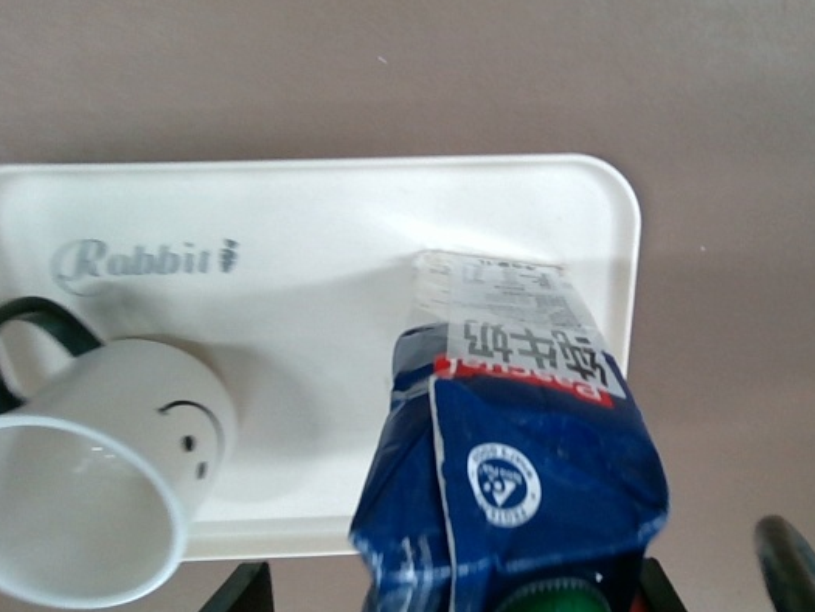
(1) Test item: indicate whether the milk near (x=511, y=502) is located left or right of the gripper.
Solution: My answer: right.
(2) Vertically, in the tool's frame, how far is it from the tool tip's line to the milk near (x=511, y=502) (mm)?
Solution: Nudge it 31 mm up.
